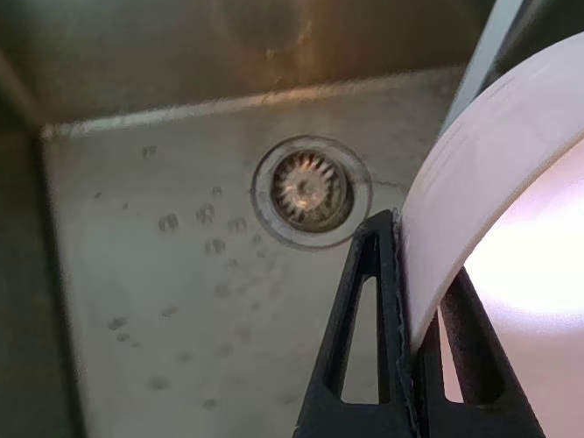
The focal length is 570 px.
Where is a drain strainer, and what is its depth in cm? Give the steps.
Position in the image: (310, 192)
Edges: (252, 191), (370, 191)
Size in pixels = 370 − 252 = 118 px
Physical size ≈ 11.7 cm
Depth = focal length × physical size / size in pixels = 570 × 11.7 / 118 = 56.5 cm
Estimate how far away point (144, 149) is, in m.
0.552
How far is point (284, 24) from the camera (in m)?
0.486
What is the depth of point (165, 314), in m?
0.512
